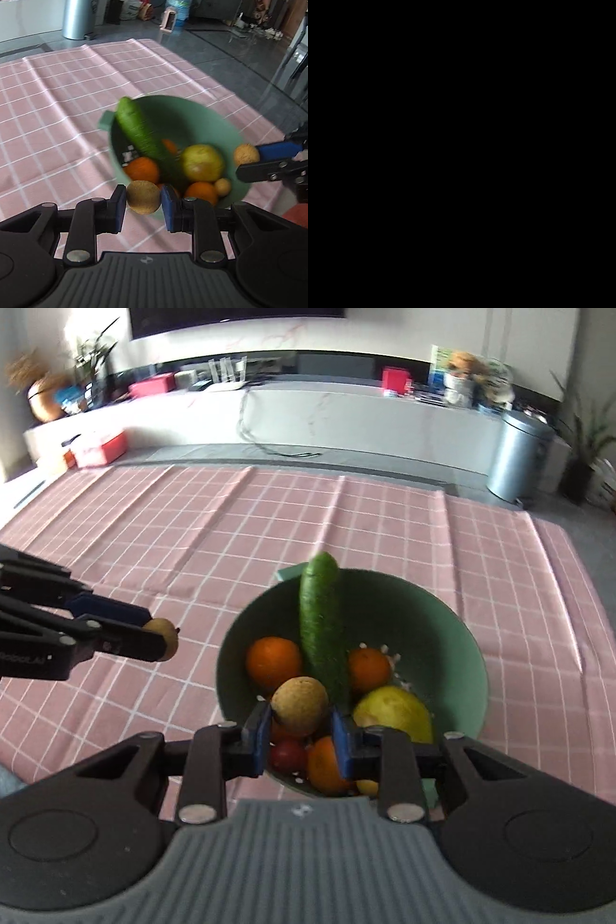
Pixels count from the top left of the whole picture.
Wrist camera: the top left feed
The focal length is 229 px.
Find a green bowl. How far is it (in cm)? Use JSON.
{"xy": [207, 118], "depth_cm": 35.0}
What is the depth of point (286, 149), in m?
0.186
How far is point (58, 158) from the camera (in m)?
0.309
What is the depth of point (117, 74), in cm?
50.0
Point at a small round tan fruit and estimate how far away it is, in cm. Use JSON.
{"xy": [143, 197], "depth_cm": 14.4}
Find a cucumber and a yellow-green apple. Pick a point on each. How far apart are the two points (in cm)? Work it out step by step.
Cucumber: at (136, 127), depth ≈ 26.6 cm
Yellow-green apple: at (201, 162), depth ≈ 29.7 cm
Difference across the image ≈ 9.6 cm
Depth difference = 29.7 - 26.6 = 3.1 cm
Distance = √(difference across the image² + depth difference²) = √(9.6² + 3.1²) = 10.1 cm
